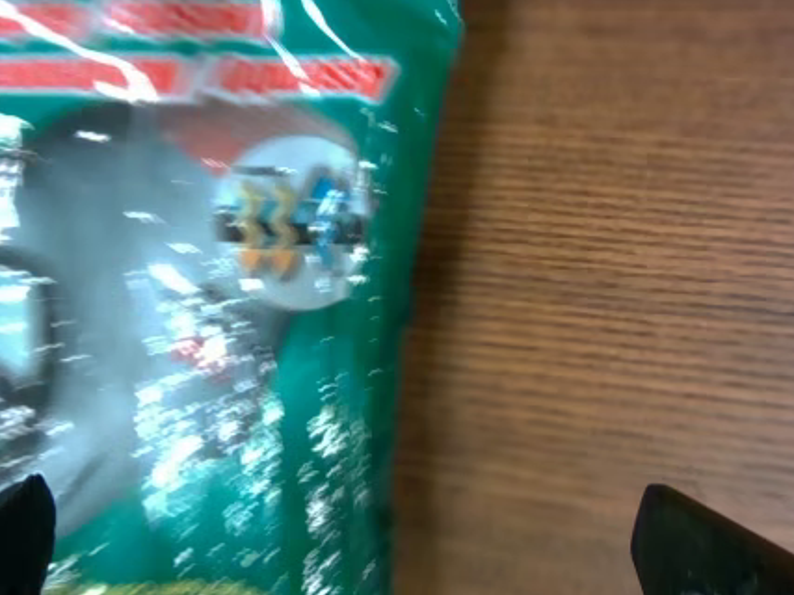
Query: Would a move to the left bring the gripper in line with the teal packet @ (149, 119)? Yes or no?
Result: Yes.
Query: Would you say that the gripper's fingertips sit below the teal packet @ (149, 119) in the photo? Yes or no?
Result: Yes.
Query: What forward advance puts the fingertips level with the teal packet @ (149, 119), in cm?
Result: 4.2 centimeters.
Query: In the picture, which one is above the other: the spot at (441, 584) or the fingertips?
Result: The fingertips.
